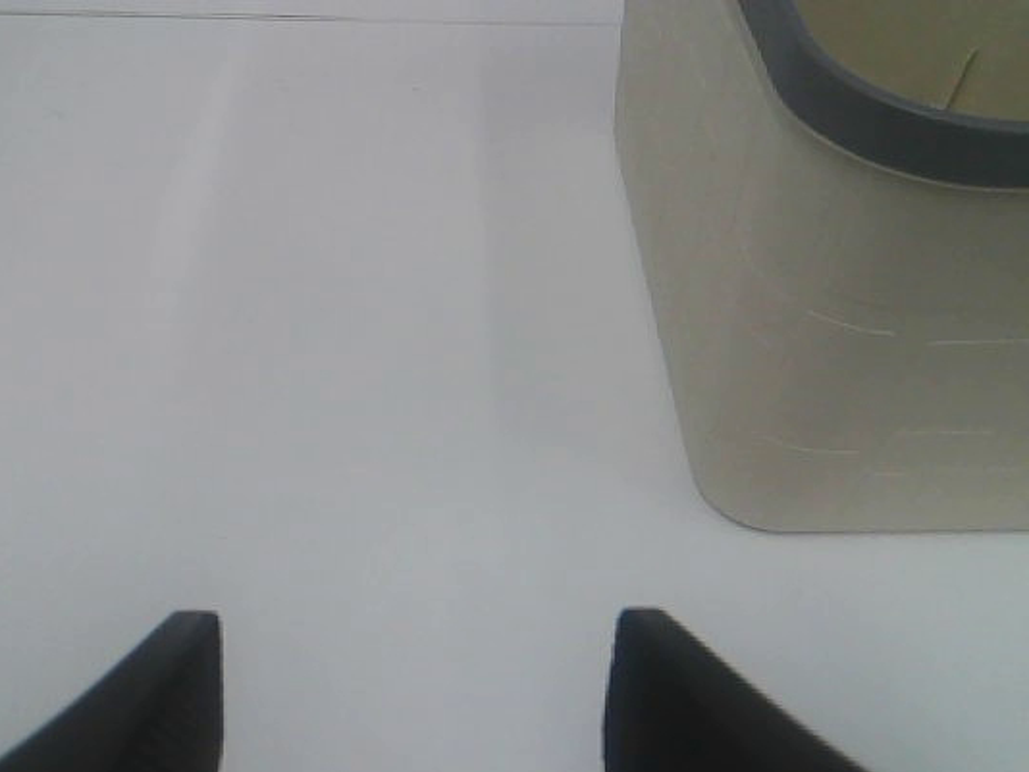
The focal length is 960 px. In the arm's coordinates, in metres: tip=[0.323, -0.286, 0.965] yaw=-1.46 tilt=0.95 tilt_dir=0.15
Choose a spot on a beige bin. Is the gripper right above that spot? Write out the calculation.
Beige bin: at (825, 153)
Going straight down, the gripper lands: below the picture
Gap right in the picture: about 0.114 m
Gap up in the picture: about 0.175 m
Picture right, in the arm's axes = (cos(yaw), sin(yaw)) = (cos(-1.46), sin(-1.46)) = (0.111, -0.994)
Picture up, in the arm's axes = (-sin(yaw), cos(yaw)) = (0.994, 0.111)
Move = gap right * picture right + gap up * picture up = 0.114 * (0.111, -0.994) + 0.175 * (0.994, 0.111) = (0.187, -0.094) m
Goal = tip + move = (0.323, -0.286) + (0.187, -0.094) = (0.510, -0.380) m
Distance to move = sqrt(0.187^2 + (-0.094)^2) = 0.209 m
Lined up (within 0.02 m)? 0.209 >= 0.02, so no
